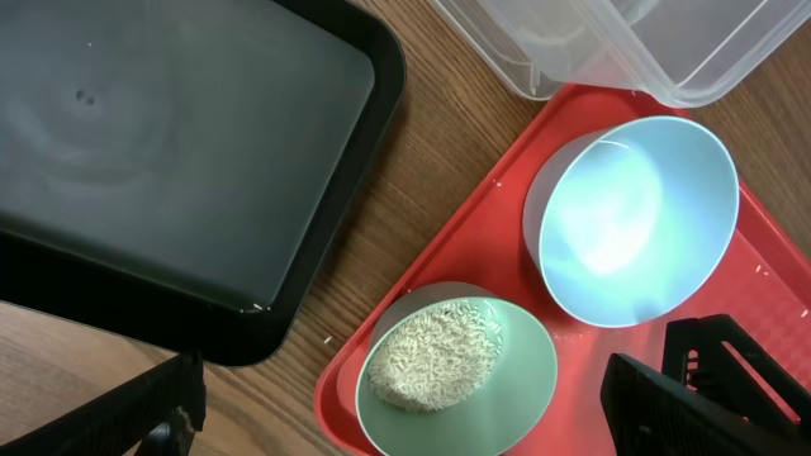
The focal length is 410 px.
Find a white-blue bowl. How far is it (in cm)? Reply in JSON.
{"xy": [635, 198], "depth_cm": 26.5}
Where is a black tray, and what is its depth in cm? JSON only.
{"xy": [170, 312], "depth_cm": 22.4}
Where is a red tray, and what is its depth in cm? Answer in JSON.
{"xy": [755, 289], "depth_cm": 31.0}
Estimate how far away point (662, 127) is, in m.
0.215
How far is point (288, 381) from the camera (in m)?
0.267
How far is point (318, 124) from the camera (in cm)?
22.1
